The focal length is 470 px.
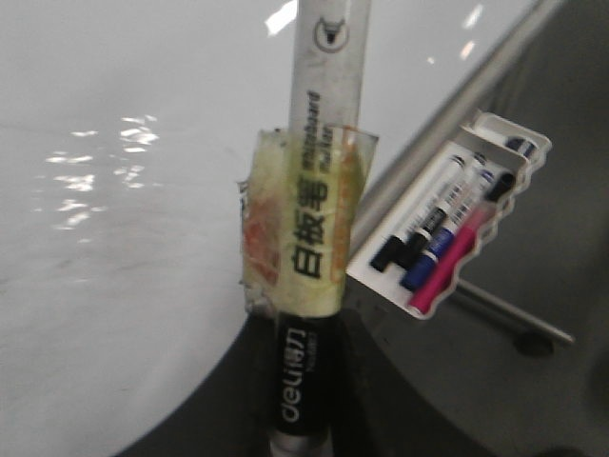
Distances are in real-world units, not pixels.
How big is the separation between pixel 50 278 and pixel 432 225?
32.0 cm

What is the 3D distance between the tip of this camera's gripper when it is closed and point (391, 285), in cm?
29.5

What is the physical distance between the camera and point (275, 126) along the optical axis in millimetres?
231

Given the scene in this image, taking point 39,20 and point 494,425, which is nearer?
point 39,20

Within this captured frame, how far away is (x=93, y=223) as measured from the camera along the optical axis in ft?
0.620

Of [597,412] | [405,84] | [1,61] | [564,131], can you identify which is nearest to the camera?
[1,61]

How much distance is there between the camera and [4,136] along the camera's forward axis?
17.7 centimetres

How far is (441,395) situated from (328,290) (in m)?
1.081

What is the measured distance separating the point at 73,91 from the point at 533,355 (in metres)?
1.150

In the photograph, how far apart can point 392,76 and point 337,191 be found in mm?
196

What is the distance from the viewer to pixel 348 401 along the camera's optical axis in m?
0.085

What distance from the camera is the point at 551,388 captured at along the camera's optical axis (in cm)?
104.4

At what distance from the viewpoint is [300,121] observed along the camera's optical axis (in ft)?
0.307

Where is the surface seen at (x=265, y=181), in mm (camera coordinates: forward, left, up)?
(99, 9, 6)

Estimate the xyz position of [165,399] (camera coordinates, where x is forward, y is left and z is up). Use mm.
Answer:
(186, 55, -75)

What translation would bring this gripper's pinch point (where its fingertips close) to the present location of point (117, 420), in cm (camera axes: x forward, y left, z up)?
(6.2, 7.0, -4.6)

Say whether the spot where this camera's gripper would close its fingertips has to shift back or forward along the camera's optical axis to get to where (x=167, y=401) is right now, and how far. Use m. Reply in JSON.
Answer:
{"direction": "forward", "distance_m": 0.070}

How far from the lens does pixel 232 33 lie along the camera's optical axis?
22.5 cm

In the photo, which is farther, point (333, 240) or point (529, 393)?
point (529, 393)

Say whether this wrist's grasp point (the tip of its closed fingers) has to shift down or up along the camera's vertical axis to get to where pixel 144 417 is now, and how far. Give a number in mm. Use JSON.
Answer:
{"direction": "down", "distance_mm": 47}

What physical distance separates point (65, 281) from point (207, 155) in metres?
0.077

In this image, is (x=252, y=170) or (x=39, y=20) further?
(x=39, y=20)

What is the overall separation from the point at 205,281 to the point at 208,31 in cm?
11.4

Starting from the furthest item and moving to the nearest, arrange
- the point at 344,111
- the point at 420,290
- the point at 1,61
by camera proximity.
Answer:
the point at 420,290, the point at 1,61, the point at 344,111

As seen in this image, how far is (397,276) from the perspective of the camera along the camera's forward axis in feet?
1.325

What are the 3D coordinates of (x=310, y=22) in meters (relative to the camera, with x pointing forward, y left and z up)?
(0.089, -0.001, 0.035)

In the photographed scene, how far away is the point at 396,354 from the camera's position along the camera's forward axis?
1115 millimetres
